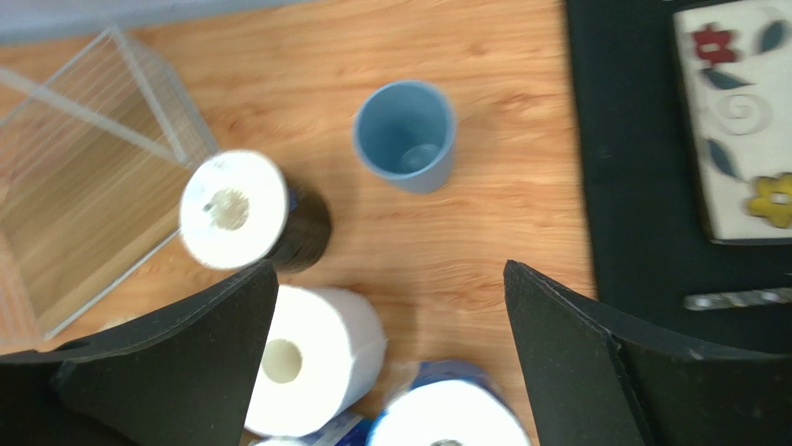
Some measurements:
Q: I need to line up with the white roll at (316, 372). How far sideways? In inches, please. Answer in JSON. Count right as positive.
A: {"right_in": -2.1}
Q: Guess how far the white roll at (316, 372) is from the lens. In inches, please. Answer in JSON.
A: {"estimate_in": 11.3}
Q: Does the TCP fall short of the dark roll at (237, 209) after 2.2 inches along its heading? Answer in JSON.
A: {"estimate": true}
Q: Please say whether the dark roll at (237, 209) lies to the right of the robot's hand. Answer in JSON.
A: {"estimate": false}
